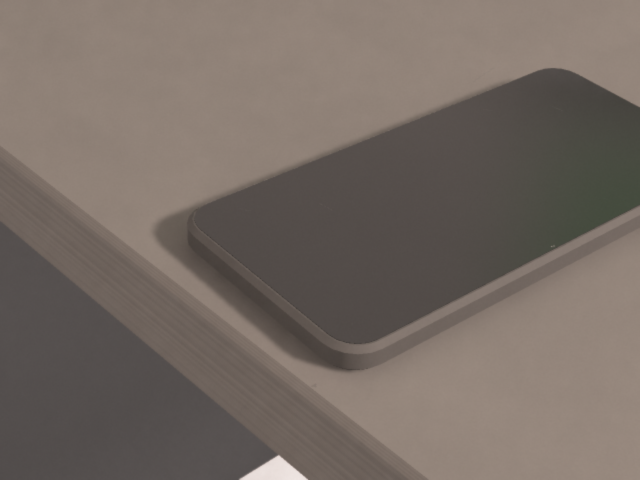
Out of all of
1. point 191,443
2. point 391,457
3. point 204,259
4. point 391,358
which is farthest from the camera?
point 191,443

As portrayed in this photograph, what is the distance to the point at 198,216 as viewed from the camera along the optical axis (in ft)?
1.169

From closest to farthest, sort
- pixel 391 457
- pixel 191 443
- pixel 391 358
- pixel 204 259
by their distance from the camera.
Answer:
1. pixel 391 457
2. pixel 391 358
3. pixel 204 259
4. pixel 191 443

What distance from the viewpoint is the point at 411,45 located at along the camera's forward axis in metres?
0.461

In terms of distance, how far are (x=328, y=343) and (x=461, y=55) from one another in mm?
172

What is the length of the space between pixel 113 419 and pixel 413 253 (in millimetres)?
1030

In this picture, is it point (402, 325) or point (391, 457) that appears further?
point (402, 325)

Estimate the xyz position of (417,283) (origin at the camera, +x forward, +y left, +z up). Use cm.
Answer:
(33.7, -2.5, -1.1)

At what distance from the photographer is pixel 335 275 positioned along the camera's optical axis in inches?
13.30

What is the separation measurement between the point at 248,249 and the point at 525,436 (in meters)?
0.089

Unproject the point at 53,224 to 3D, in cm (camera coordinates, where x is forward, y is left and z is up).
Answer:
(38.4, 7.8, 0.5)

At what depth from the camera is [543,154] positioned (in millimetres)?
391

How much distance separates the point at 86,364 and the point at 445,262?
3.160 feet

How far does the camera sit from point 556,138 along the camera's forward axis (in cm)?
39.9

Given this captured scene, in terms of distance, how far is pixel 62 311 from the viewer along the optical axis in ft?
3.963

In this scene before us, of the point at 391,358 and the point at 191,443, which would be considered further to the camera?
the point at 191,443

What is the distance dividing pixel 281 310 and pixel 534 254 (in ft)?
0.235

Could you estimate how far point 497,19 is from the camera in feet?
1.578

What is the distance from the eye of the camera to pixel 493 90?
421 millimetres

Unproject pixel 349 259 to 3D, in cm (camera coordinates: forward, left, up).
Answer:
(34.4, -0.8, -0.5)

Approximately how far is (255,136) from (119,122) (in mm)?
43

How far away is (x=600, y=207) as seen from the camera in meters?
0.369

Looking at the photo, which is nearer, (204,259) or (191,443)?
(204,259)
